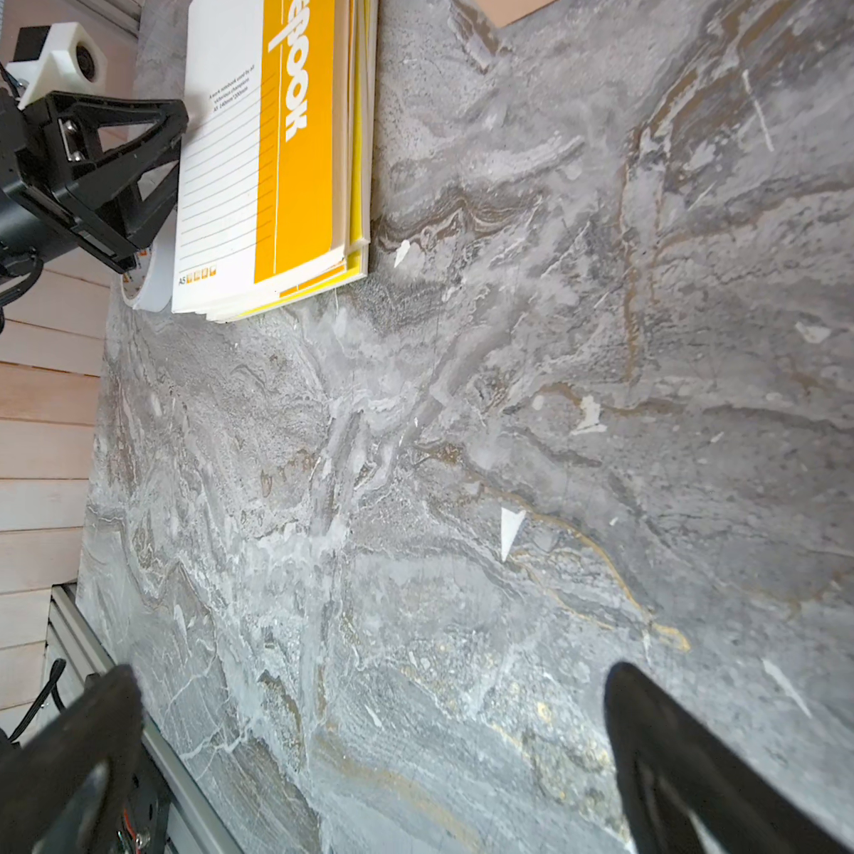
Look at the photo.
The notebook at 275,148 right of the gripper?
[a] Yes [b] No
[b]
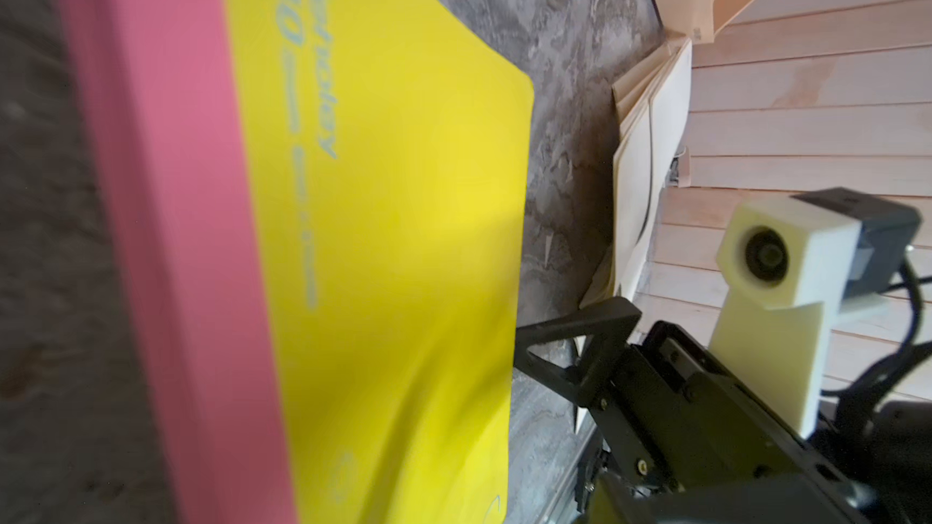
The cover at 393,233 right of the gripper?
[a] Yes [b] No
[b]
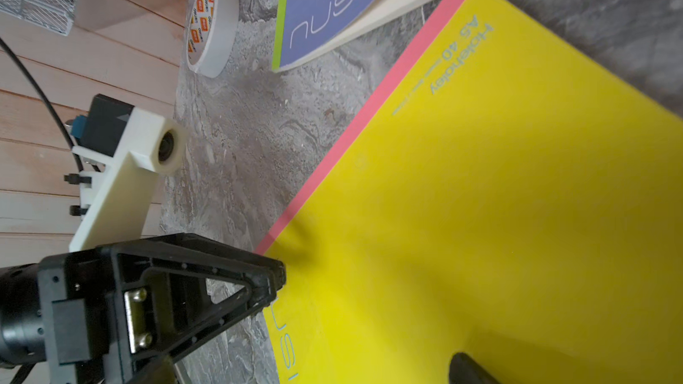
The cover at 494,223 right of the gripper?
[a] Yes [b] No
[a]
